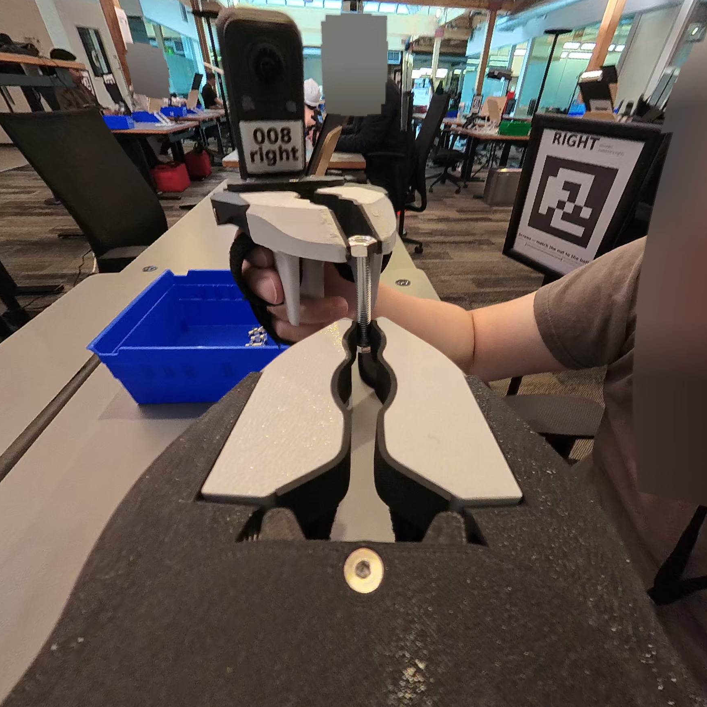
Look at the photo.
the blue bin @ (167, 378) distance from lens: 0.41 meters
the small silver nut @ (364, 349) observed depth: 0.13 meters
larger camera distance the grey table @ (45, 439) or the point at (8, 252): The point at (8, 252)
